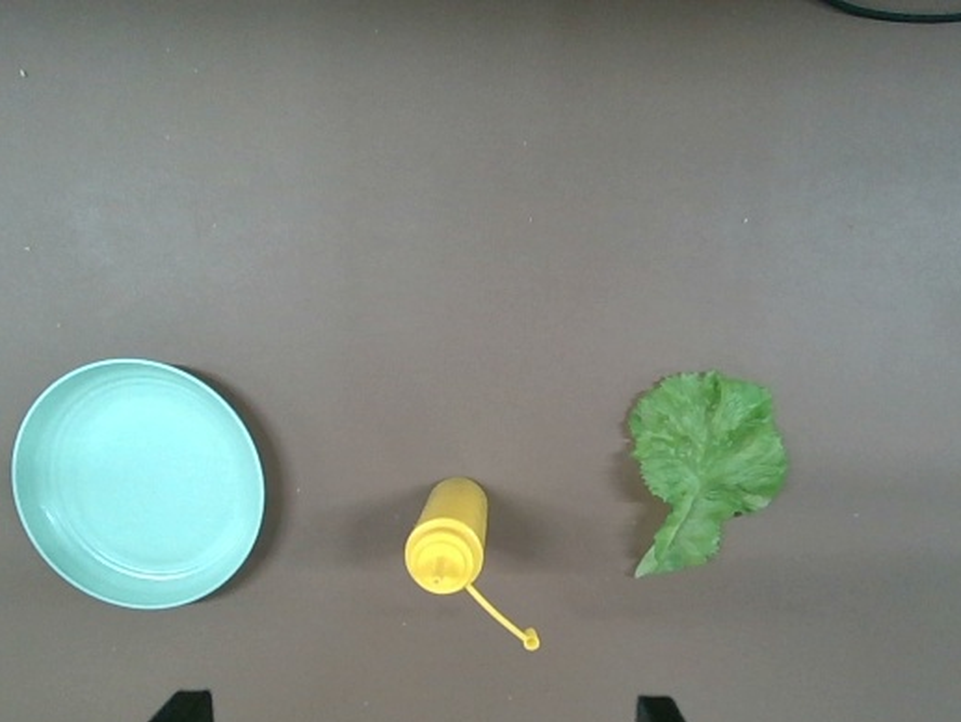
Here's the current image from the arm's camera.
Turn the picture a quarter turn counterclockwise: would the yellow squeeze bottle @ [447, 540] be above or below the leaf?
Below
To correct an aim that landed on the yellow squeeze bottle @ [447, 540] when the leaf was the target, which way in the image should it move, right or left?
Right
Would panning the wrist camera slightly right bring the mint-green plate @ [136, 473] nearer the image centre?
No
